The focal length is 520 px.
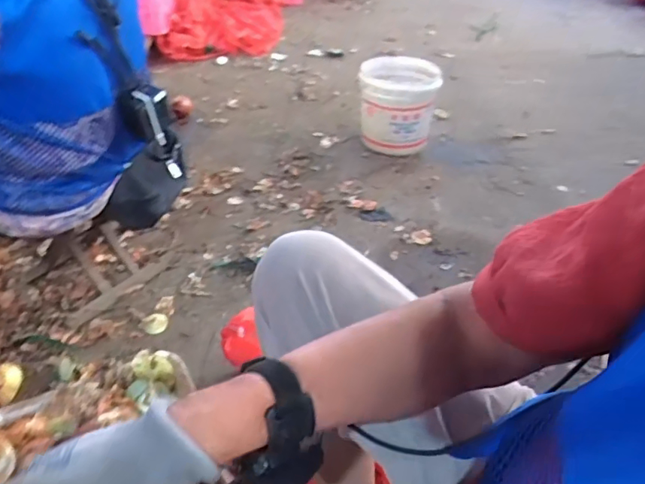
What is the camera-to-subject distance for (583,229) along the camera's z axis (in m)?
0.316

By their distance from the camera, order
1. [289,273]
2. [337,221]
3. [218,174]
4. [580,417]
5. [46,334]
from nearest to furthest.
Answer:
[580,417] → [289,273] → [46,334] → [337,221] → [218,174]

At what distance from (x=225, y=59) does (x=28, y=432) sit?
6.902ft

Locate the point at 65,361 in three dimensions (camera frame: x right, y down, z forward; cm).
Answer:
(-47.6, 22.3, 96.8)

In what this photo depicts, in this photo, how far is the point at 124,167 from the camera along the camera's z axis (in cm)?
93.8

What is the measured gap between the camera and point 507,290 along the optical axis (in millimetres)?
326

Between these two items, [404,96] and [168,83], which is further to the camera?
[168,83]

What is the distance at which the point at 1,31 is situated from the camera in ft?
2.305

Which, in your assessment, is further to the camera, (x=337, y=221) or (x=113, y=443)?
(x=337, y=221)

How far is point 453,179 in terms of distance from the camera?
1609 millimetres

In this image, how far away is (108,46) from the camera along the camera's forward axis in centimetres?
82.1

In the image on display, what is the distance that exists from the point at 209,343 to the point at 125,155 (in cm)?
39.2

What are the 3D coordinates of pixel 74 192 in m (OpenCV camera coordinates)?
(-0.425, -0.084, 0.894)

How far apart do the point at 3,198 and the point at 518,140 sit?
5.321 feet

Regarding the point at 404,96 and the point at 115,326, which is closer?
the point at 115,326

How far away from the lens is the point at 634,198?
28.2 cm

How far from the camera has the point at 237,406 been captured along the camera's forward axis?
32.0 centimetres

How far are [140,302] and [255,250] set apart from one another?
0.291 metres

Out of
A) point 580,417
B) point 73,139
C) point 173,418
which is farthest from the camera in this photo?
point 73,139

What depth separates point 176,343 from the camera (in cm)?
103.6

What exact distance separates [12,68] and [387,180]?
1.051 m

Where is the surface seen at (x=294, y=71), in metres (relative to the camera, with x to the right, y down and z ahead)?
(-0.127, -0.771, 2.352)

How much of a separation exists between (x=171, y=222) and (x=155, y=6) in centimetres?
138.8
